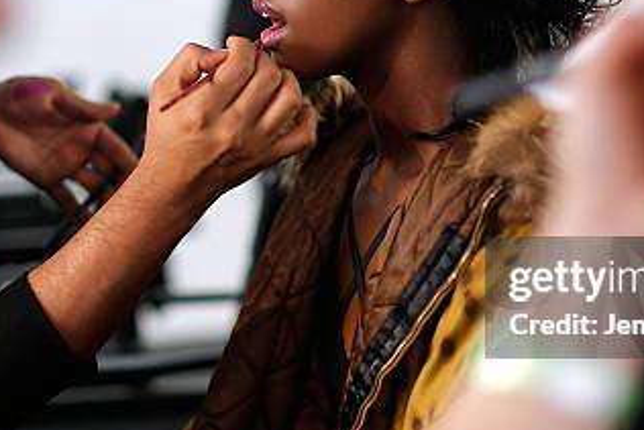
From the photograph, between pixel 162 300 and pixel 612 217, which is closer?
pixel 612 217

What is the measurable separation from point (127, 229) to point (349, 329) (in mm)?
290

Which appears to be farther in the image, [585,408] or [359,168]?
[359,168]

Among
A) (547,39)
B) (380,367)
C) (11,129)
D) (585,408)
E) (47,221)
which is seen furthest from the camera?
(47,221)

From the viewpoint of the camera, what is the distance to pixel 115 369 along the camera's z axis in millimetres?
3150

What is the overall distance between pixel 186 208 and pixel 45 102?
1.58ft

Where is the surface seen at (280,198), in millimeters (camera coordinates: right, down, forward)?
(-55, -22, 1711)

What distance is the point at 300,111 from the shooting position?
1.17 m

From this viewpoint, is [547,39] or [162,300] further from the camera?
[162,300]

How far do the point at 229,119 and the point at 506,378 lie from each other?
58cm

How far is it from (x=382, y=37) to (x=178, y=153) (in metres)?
0.26

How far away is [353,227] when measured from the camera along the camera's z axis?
132 centimetres

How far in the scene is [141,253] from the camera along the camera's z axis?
1.08 metres

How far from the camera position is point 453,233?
1075 mm

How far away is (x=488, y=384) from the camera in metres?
0.57

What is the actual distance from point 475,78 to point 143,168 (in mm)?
353

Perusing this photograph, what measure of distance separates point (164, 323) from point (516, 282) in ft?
9.28

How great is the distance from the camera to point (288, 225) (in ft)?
4.50

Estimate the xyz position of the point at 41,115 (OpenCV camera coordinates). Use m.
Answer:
(-0.32, -0.12, 1.51)

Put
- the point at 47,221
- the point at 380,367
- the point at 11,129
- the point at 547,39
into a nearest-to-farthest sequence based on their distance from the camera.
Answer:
1. the point at 380,367
2. the point at 547,39
3. the point at 11,129
4. the point at 47,221

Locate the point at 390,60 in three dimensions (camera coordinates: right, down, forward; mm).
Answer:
(66, -149, 1243)

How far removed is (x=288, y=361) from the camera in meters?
1.28

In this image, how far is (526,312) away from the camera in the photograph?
66 centimetres
